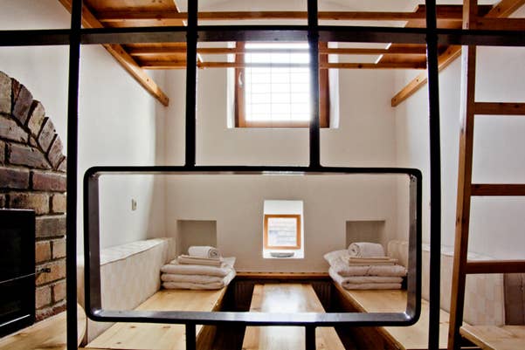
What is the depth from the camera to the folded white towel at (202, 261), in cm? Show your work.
Opposite edges: (176, 259), (223, 262)
Real span across the line of sight ≈ 36.4 cm
Span in the image = sqrt((223 - 176)^2 + (262 - 259)^2) = 47 px
Focal length ≈ 380 px
Depth = focal length * real span / span in the image = 380 * 36.4 / 47 = 294.3 cm
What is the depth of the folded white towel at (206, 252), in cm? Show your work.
Opposite edges: (187, 251), (219, 253)
Real span across the line of sight ≈ 27.1 cm
Span in the image = sqrt((219 - 187)^2 + (253 - 251)^2) = 32 px
Depth = focal length * real span / span in the image = 380 * 27.1 / 32 = 321.8 cm
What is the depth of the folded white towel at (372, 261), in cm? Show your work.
Opposite edges: (347, 261), (397, 261)
Real span across the line of sight ≈ 39.0 cm
Span in the image = 397 - 347 = 50 px
Depth = focal length * real span / span in the image = 380 * 39.0 / 50 = 296.4 cm
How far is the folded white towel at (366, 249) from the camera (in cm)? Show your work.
Opposite edges: (347, 249), (384, 249)
Real span across the line of sight ≈ 30.8 cm
Span in the image = 384 - 347 = 37 px
Depth = focal length * real span / span in the image = 380 * 30.8 / 37 = 316.3 cm
